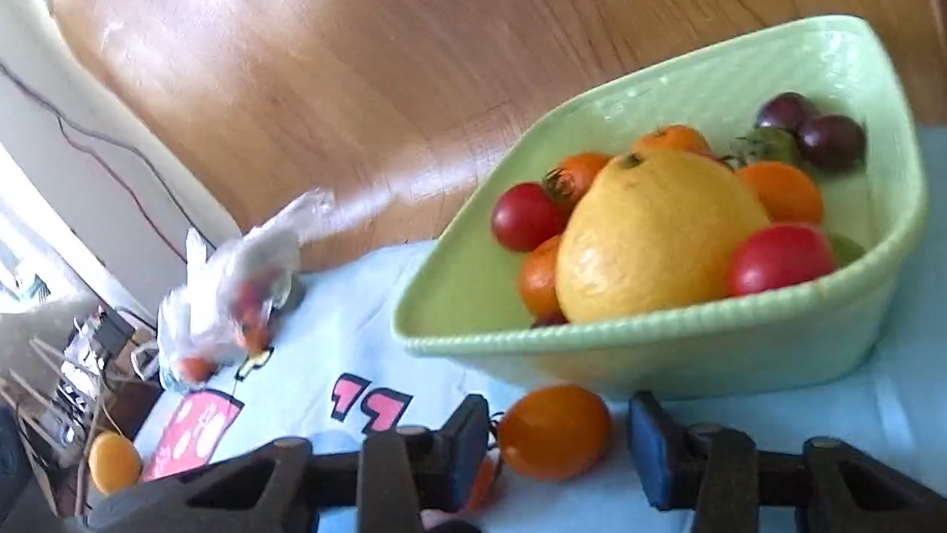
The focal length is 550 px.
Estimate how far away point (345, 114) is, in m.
0.390
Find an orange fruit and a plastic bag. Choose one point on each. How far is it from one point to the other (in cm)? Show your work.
Orange fruit: pixel (554, 434), depth ≈ 13.9 cm
Plastic bag: pixel (214, 320), depth ≈ 42.2 cm
Gap in the image plane ≈ 30.3 cm
Depth gap = 42.2 - 13.9 = 28.3 cm
Straight-line distance = √(gap in the image plane² + depth gap²) = √(30.3² + 28.3²) = 41.5 cm
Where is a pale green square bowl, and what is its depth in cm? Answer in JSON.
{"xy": [460, 311], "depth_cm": 20.4}
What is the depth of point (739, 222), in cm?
13.6
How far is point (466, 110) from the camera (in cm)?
34.7
